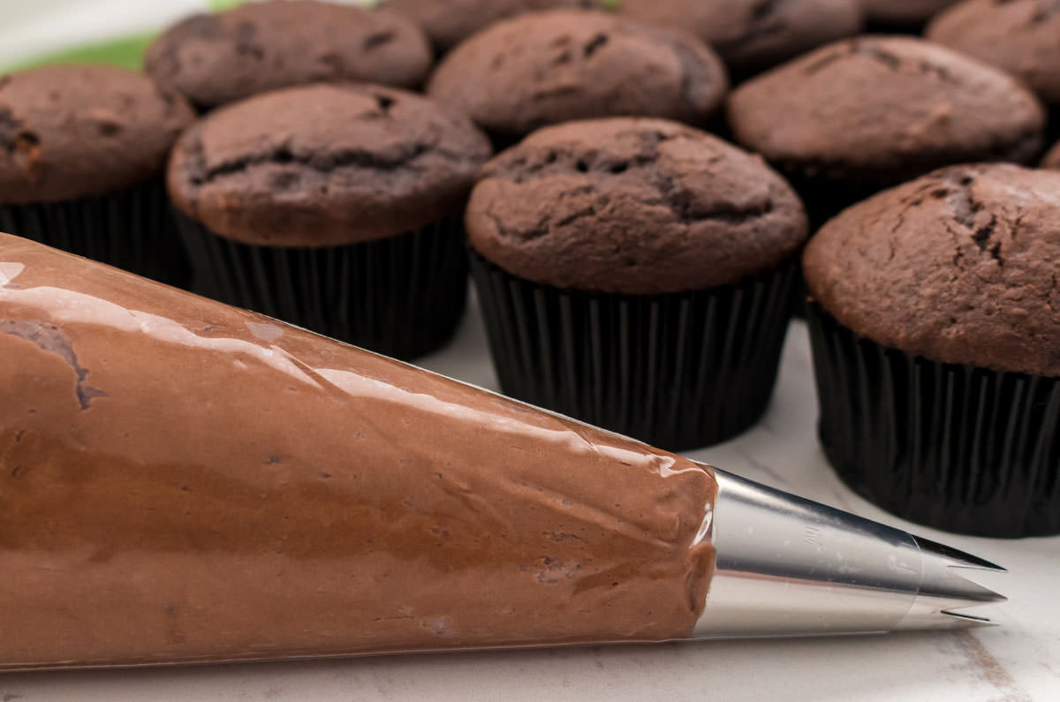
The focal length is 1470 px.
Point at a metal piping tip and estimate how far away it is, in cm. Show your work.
Location: (829, 570)
Edges: (719, 555), (1003, 598)
Apparent size = sqrt((1003 - 719)^2 + (598 - 555)^2) = 287 px
Actual size ≈ 4.8 cm
Depth = focal length * actual size / apparent size = 1470 * 4.8 / 287 = 24.6 cm
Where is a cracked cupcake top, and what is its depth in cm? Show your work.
Location: (632, 210)
Edges: (471, 204), (805, 216)
Apparent size = sqrt((805 - 471)^2 + (216 - 204)^2) = 334 px
Actual size ≈ 6.7 cm
Depth = focal length * actual size / apparent size = 1470 * 6.7 / 334 = 29.5 cm
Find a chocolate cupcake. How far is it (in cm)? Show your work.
Location: (635, 277)
Edges: (495, 159), (772, 388)
Apparent size = sqrt((772 - 495)^2 + (388 - 159)^2) = 359 px
Actual size ≈ 7.3 cm
Depth = focal length * actual size / apparent size = 1470 * 7.3 / 359 = 29.9 cm
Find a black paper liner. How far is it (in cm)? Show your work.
Location: (639, 353)
Edges: (489, 341), (776, 366)
Apparent size = sqrt((776 - 489)^2 + (366 - 341)^2) = 288 px
Actual size ≈ 6.0 cm
Depth = focal length * actual size / apparent size = 1470 * 6.0 / 288 = 30.6 cm
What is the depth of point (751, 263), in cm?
29.3
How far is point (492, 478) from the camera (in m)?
0.243
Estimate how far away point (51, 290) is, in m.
0.243
